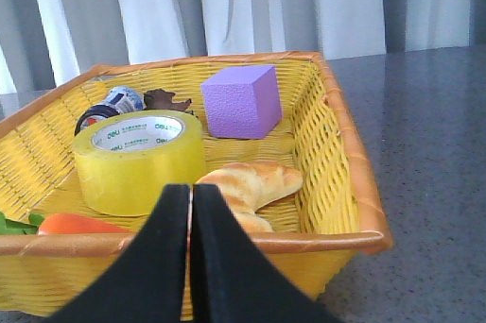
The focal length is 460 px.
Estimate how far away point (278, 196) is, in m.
0.343
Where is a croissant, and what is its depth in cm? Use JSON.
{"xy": [248, 185], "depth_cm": 32.0}
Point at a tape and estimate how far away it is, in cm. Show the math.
Pixel: (130, 153)
Edges: (78, 172), (203, 154)
Size in pixels = sqrt((203 - 78)^2 + (172 - 154)^2) = 126 px
Physical size ≈ 10.3 cm
Depth = focal length * physical size / size in pixels = 460 * 10.3 / 126 = 37.6 cm
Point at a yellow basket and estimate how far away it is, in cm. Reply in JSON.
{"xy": [15, 167], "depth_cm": 39.4}
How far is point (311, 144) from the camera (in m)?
0.386
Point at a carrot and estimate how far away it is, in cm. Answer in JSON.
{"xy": [59, 223], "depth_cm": 27.3}
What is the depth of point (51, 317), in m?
0.060
